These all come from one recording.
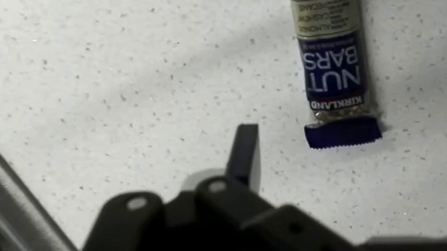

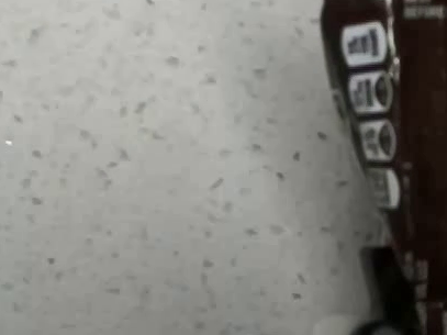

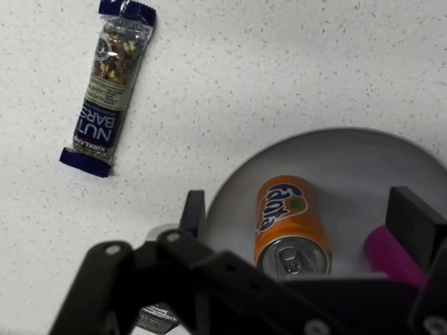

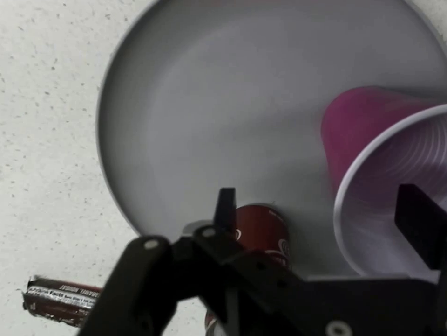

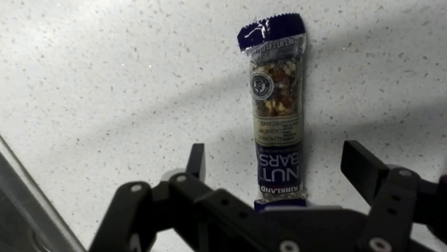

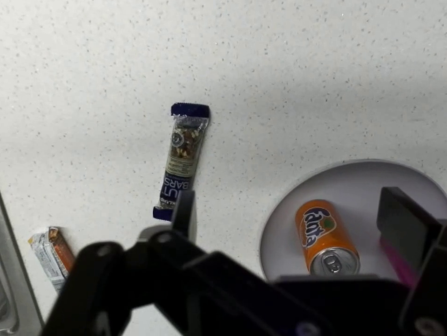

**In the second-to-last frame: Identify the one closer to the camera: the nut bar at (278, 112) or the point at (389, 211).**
The point at (389, 211).

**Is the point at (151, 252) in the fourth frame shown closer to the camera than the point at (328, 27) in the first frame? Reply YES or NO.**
YES.

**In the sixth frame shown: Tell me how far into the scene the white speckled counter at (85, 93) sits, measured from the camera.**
40.2 centimetres.

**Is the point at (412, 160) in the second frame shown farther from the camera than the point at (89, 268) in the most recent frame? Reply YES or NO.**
YES.

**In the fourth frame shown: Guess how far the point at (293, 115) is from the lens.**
25.0 centimetres.

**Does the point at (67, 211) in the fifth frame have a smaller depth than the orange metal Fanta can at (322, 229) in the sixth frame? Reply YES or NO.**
YES.

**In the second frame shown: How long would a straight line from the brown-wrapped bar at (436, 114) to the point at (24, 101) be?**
13.8 centimetres.

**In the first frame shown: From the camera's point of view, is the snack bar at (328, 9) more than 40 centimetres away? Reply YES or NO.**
NO.

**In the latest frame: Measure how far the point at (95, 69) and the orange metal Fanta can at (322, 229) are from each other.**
31.6 centimetres.

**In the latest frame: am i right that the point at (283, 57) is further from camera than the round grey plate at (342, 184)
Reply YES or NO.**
NO.

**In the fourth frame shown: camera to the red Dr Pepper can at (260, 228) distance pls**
25.1 centimetres.

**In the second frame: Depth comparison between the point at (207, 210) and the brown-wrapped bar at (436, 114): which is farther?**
The point at (207, 210).

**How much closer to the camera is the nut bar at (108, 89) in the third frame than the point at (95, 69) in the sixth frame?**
9.4 centimetres.

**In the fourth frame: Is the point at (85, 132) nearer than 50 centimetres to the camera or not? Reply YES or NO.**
YES.

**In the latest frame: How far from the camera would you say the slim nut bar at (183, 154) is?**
41.4 centimetres.

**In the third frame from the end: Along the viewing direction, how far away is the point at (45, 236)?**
32.3 centimetres.

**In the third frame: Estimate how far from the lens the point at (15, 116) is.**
33.0 centimetres.

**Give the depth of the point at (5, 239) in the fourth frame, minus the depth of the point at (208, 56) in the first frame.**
5.0 centimetres.

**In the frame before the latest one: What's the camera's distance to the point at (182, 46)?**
19.0 centimetres.

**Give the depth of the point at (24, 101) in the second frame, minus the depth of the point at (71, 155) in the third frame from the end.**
-5.7 centimetres.

